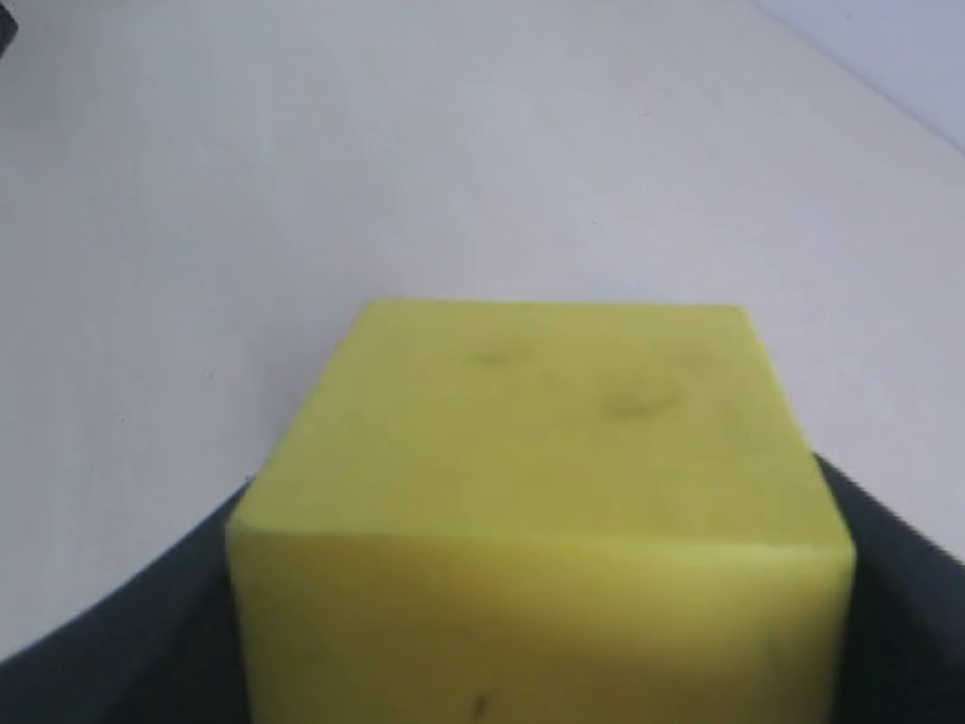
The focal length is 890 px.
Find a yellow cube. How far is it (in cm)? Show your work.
Position in the image: (531, 524)
Opposite edges: (231, 520), (841, 520)
Span in pixels = 841 - 231 = 610 px
Physical span ≈ 5.7 cm
Depth = focal length * physical span / span in pixels = 890 * 5.7 / 610 = 8.3 cm
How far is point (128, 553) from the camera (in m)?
0.36
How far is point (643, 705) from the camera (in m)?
0.09
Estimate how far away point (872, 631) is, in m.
0.09
